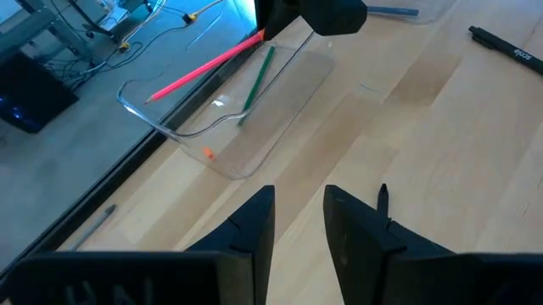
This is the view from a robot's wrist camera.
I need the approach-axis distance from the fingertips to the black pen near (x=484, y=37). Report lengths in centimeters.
26.3

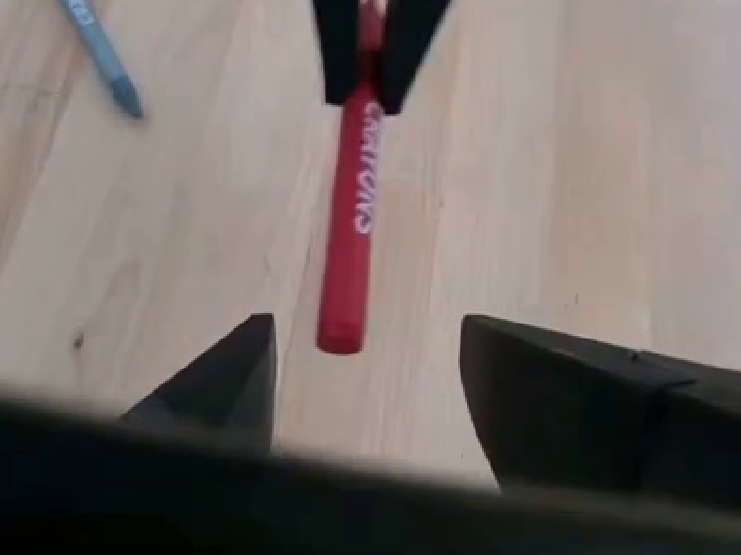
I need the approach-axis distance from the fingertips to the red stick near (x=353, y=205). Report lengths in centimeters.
1.0

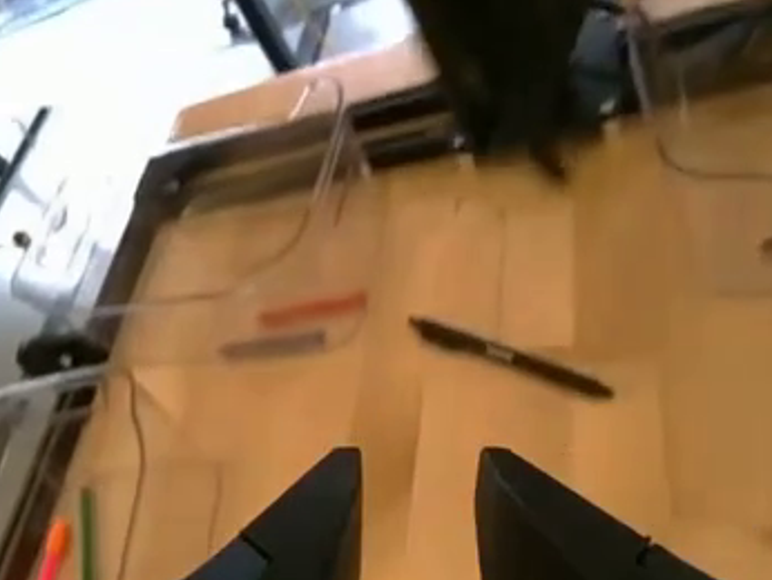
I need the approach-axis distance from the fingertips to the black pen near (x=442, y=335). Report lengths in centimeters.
35.2

